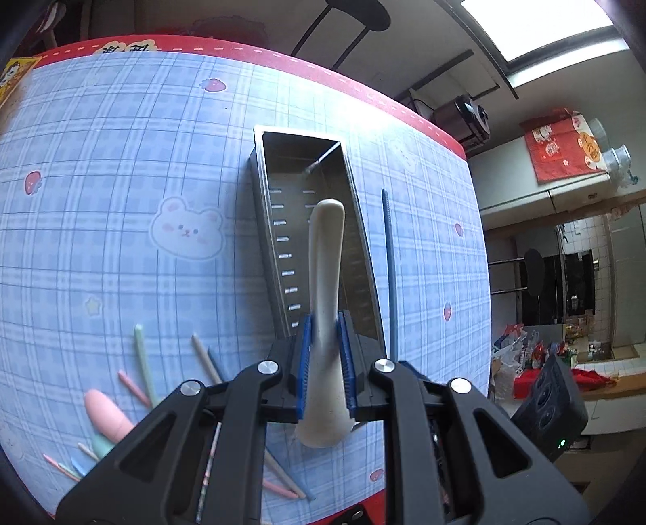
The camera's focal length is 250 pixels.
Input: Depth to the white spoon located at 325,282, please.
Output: 4.7 inches
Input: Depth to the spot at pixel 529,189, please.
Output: 46.0 inches
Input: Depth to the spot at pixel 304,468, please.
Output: 8.2 inches
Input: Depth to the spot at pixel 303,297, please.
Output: 9.4 inches
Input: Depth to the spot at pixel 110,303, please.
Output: 5.8 inches
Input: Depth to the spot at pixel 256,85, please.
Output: 9.7 inches
